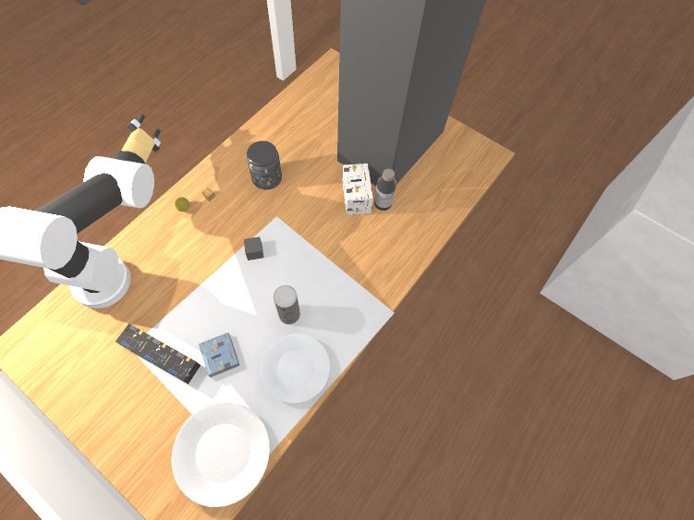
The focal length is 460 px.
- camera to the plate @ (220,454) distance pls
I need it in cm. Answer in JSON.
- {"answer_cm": 101.0}
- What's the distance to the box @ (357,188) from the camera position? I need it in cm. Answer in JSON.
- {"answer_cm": 123.0}
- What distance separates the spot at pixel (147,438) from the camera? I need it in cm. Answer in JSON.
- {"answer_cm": 102.3}
